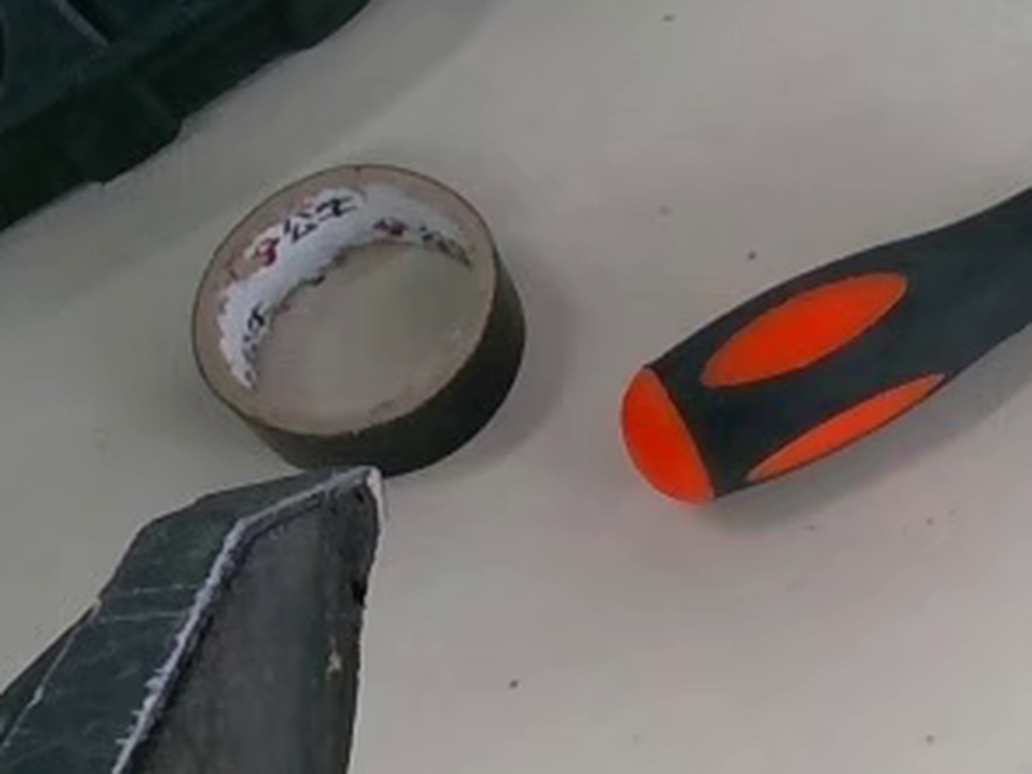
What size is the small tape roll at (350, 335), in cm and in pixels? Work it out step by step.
Actual size ~ 5.0 cm
Opposite edges: (256, 430), (474, 212)
Size in pixels = sqrt((474 - 256)**2 + (430 - 212)**2) = 308 px
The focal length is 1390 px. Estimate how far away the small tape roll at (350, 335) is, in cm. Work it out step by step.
Depth = focal length * actual size / size in pixels = 1390 * 5.0 / 308 = 22.6 cm
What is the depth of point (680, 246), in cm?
24.4
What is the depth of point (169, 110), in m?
0.25
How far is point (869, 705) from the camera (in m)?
0.21
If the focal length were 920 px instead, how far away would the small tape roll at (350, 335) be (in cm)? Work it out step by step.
Depth = focal length * actual size / size in pixels = 920 * 5.0 / 308 = 14.9 cm
